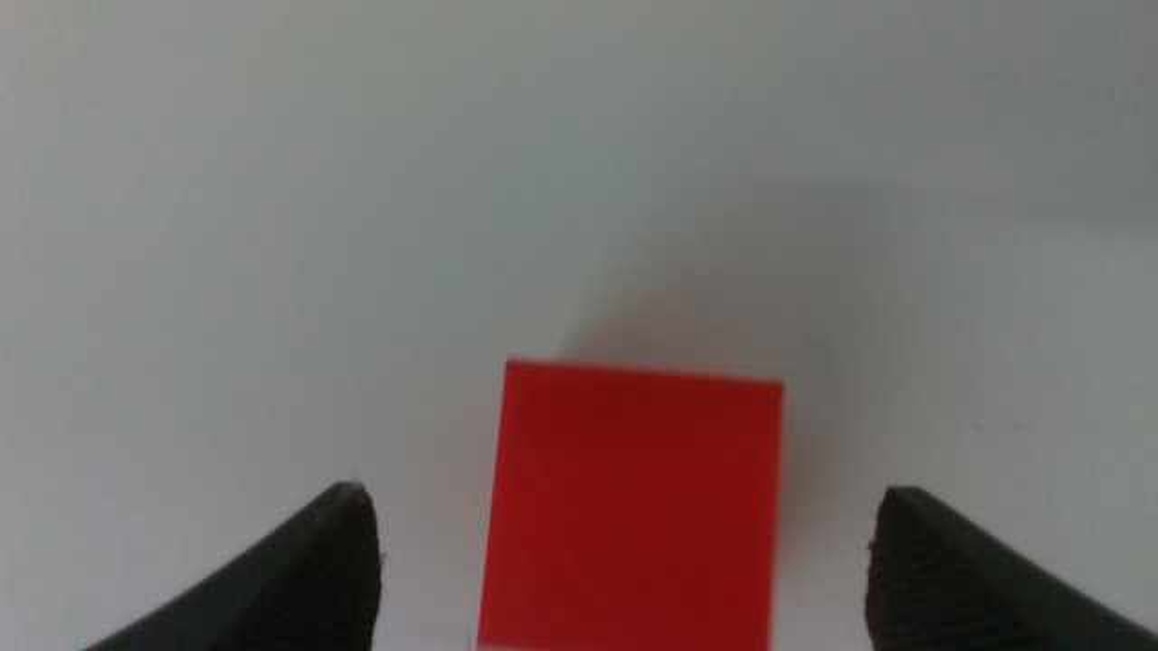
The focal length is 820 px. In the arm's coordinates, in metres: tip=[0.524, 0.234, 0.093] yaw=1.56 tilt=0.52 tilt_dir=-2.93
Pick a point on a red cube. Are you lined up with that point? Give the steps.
Red cube: pixel (634, 503)
Spot straight below the gripper: (635, 527)
Offset right in the picture ≈ 0.000 m
Offset up in the picture ≈ 0.004 m
Picture right, in the arm's axes = (cos(yaw), sin(yaw)) = (cos(1.56), sin(1.56)) = (0.011, 1.000)
Picture up, in the arm's axes = (-sin(yaw), cos(yaw)) = (-1.000, 0.011)
Move = offset right × picture right + offset up × picture up = 0.000 × (0.011, 1.000) + 0.004 × (-1.000, 0.011) = (-0.004, 0.000) m
Target = tip + move = (0.524, 0.234) + (-0.004, 0.000) = (0.520, 0.234) m
Distance to move = √((-0.004)² + 0.000²) = 0.004 m
Lined up (within 0.02 m)? 0.004 < 0.02, so yes
